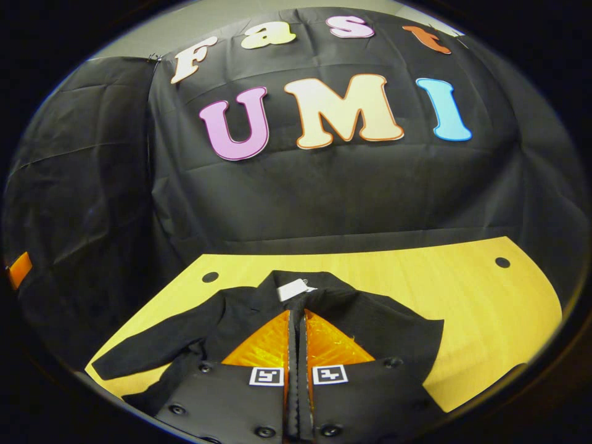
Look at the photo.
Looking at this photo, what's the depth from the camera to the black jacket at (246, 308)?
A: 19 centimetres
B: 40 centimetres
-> B
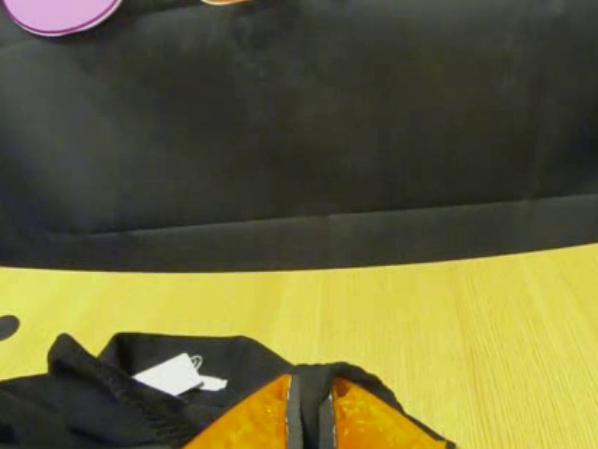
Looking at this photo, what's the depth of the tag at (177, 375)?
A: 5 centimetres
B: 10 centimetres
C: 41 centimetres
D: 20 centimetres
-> C
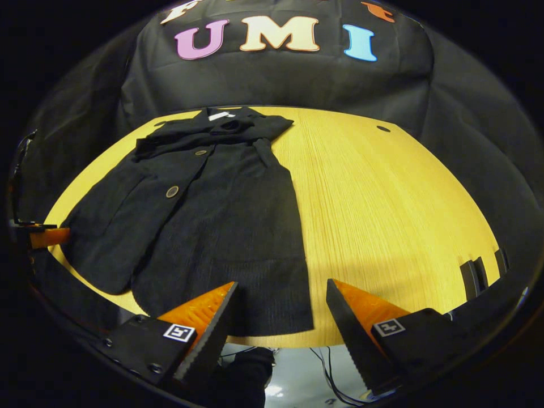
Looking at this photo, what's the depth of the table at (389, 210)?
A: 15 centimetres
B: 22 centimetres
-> B
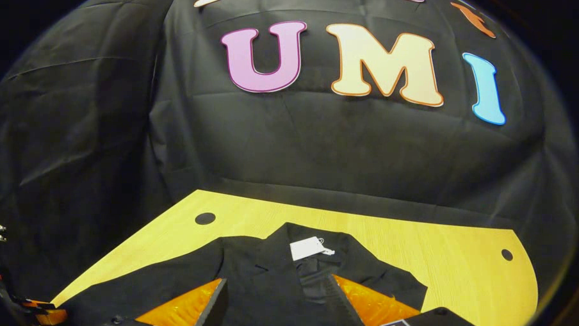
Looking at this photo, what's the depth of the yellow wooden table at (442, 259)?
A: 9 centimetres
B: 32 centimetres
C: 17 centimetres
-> B
